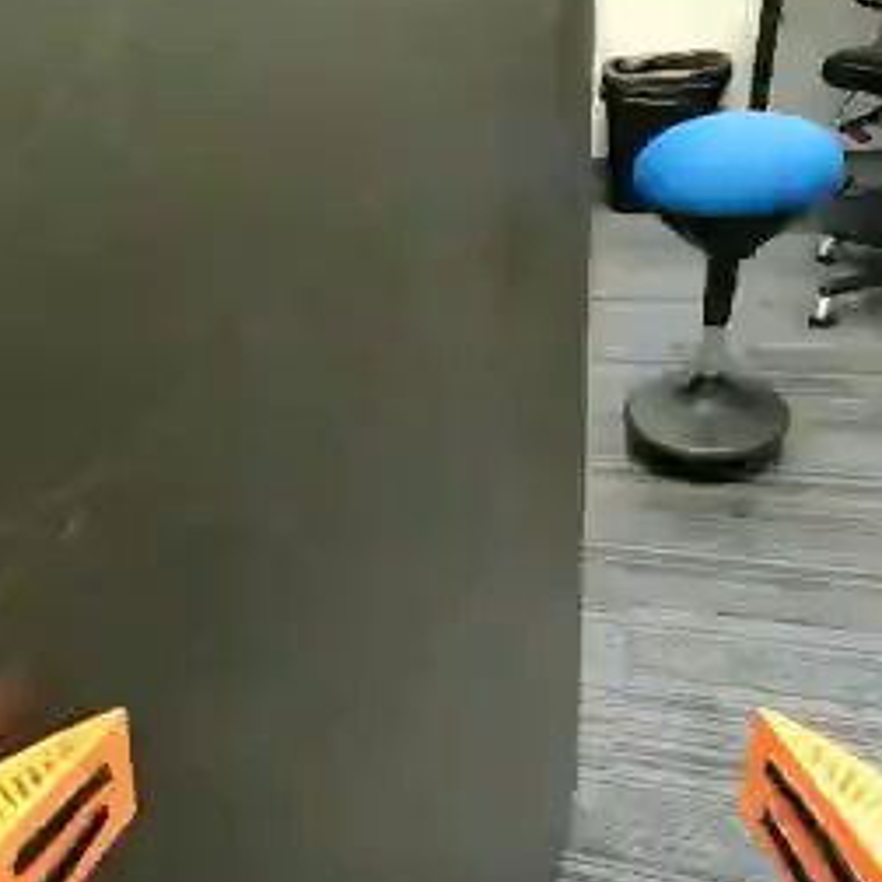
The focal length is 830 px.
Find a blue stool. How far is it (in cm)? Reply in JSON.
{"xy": [726, 180], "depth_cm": 125.8}
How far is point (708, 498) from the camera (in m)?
1.567
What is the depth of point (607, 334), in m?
2.108
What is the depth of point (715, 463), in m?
1.642
